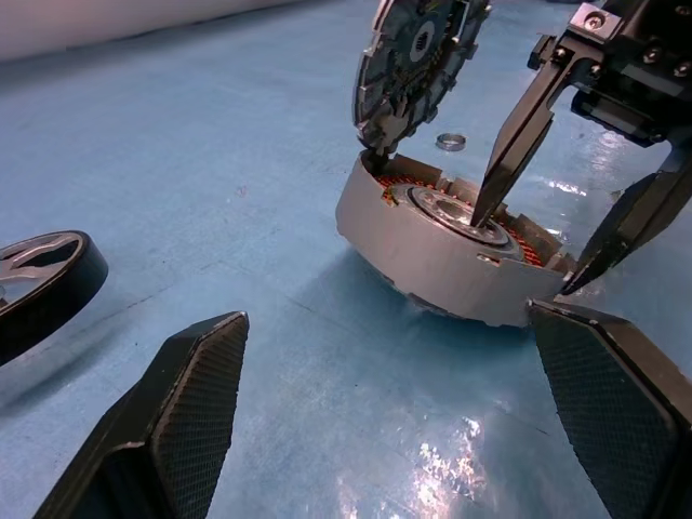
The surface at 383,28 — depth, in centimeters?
13cm
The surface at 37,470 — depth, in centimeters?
13cm
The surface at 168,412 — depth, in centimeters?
6cm
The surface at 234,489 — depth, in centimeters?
13cm
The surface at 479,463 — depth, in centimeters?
14cm
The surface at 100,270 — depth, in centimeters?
16cm
